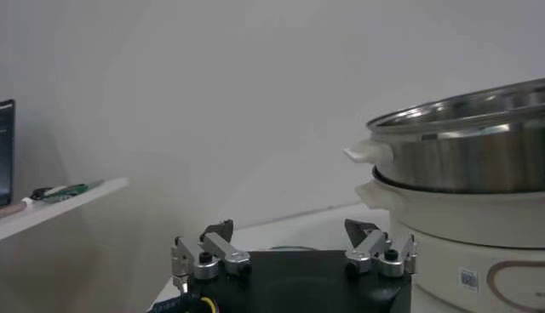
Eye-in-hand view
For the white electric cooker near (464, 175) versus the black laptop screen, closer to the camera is the white electric cooker.
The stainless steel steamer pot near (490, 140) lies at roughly 24.4 cm from the camera.
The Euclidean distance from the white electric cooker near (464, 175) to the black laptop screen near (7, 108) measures 93.2 cm.
